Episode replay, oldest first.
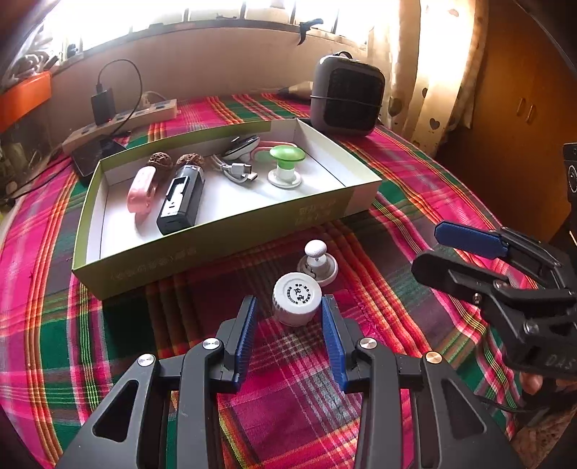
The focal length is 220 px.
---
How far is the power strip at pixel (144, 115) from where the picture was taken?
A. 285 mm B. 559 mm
A
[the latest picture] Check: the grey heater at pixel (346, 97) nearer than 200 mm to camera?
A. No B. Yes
A
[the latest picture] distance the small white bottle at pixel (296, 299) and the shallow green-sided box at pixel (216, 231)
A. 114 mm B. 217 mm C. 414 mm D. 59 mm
D
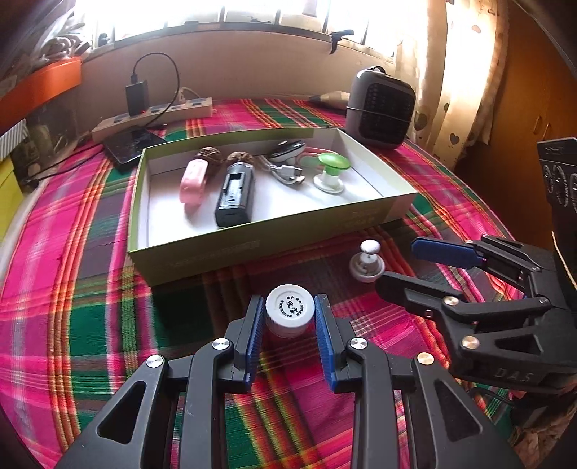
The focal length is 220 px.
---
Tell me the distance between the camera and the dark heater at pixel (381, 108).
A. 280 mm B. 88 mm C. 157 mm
A
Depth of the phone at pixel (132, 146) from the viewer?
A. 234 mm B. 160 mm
A
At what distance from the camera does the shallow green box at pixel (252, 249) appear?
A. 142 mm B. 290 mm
A
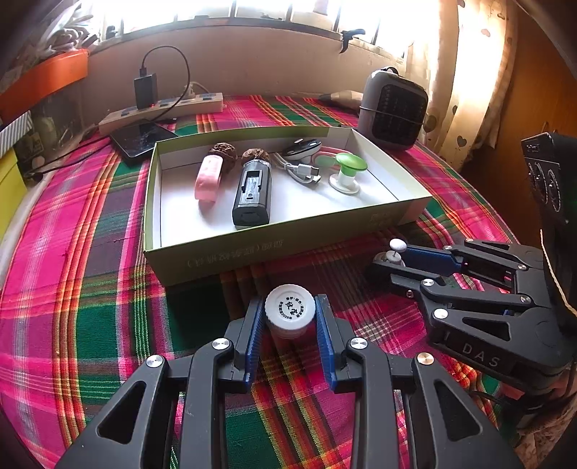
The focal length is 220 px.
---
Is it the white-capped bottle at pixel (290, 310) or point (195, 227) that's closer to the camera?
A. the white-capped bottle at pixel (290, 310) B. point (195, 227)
A
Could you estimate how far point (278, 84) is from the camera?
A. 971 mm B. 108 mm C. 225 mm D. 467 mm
D
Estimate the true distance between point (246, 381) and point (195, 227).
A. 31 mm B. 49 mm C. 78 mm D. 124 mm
D
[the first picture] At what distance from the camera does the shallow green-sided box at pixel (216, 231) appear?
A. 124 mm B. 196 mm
A
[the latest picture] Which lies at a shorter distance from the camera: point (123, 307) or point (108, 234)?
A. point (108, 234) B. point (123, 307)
B
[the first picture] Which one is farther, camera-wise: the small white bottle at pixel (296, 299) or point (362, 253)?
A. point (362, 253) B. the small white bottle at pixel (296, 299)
A
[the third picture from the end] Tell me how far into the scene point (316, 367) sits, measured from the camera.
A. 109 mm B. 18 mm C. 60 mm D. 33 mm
A
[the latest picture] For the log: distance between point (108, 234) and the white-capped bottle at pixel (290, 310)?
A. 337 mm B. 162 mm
B
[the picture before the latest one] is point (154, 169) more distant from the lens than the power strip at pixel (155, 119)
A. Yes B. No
B
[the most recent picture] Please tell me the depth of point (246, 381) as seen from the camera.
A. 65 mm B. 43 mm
A
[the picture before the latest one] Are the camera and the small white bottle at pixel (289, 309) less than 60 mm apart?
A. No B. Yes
A
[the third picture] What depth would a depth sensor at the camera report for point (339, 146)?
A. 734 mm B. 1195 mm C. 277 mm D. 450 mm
C
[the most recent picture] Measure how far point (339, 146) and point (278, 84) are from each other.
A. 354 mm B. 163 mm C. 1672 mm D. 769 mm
A
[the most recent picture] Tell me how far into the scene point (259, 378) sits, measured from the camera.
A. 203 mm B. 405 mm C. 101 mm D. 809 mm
C
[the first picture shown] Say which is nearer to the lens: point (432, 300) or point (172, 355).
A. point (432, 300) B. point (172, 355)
B
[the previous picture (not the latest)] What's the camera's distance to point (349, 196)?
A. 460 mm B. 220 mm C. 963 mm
B
